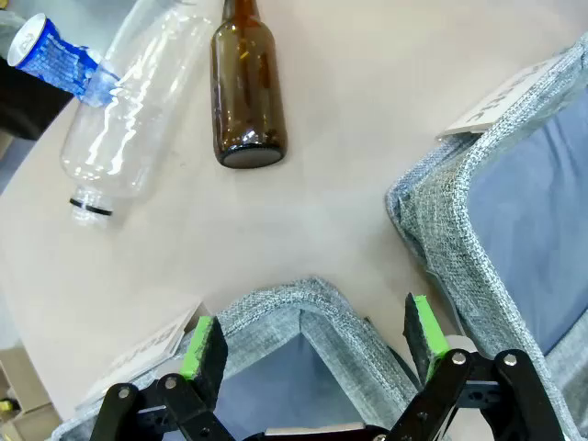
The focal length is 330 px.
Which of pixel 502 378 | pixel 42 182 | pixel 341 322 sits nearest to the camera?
pixel 502 378

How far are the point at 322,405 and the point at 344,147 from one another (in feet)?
0.673

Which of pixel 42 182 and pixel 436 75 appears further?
pixel 42 182

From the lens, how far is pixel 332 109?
26.0 centimetres

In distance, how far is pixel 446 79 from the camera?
0.246 meters

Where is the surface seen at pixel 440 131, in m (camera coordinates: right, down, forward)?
(0.117, -0.076, 0.244)

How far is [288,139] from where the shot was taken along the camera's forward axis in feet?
0.844

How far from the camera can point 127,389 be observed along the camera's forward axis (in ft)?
0.290

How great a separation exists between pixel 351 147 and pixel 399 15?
0.481 ft

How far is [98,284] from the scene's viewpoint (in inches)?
11.08

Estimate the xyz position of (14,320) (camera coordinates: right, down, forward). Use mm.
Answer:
(-358, 120, 302)

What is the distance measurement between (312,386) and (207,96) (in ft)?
0.861

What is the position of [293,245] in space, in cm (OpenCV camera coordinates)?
(-0.1, 1.5, 25.5)

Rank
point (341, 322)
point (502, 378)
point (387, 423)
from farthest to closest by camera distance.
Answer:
1. point (387, 423)
2. point (341, 322)
3. point (502, 378)

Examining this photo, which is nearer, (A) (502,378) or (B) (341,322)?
(A) (502,378)

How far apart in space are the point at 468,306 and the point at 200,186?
220 mm

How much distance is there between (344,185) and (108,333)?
0.257m

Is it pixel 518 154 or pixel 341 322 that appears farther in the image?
pixel 518 154

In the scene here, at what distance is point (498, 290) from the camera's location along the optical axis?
12.3 cm

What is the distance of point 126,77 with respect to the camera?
300 millimetres

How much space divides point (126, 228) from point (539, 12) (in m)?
0.485

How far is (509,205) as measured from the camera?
8.81 inches

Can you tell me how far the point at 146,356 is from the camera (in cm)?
20.9
